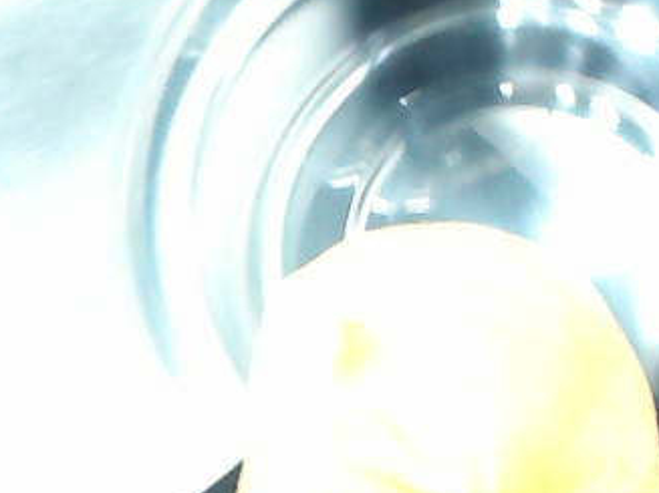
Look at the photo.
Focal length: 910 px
**Compare the depth of the potato at (448, 485) and the steamer at (593, 143); which is closer to the camera?**
the potato

**How far is pixel (343, 292) from where the picture was taken?**
0.101 m

**Find the depth of pixel (174, 141).**
0.276 m

**Which of these is closer to the viewer: pixel (192, 298) or pixel (510, 65)?**
pixel (192, 298)

**Which sits in front relative to the camera, pixel (262, 29) or pixel (414, 198)?**
pixel (262, 29)

**How far does the camera sit from pixel (267, 143)?**
0.309 m

